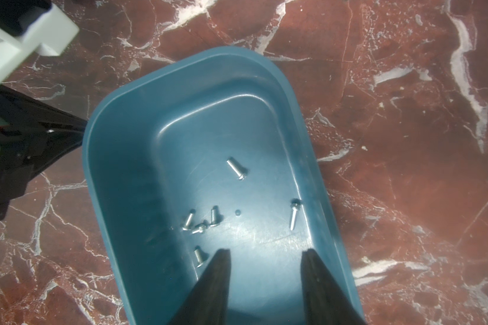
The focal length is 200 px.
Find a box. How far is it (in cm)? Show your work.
Position in the image: (90, 142)
Endpoints: (103, 239), (319, 173)
Size in pixels = √((319 - 103)² + (239 - 173)²) = 226 px
Real size ≈ 16.5 cm
Depth = focal length × real size / size in pixels = 200 × 16.5 / 226 = 14.6 cm
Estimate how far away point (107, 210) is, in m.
0.154
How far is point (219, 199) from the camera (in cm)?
20.4
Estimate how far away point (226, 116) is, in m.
0.200
